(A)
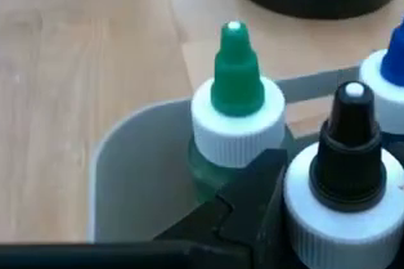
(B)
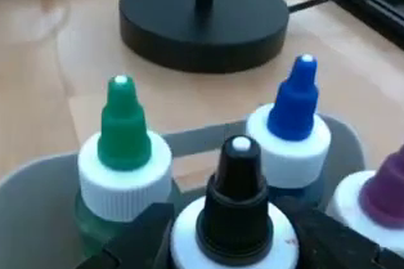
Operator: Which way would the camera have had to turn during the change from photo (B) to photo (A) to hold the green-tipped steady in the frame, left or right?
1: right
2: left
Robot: 1
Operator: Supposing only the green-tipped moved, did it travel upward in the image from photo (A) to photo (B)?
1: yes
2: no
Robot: 2
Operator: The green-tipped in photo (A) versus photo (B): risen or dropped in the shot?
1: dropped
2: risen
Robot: 2
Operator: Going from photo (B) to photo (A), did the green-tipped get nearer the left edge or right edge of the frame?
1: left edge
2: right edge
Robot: 2
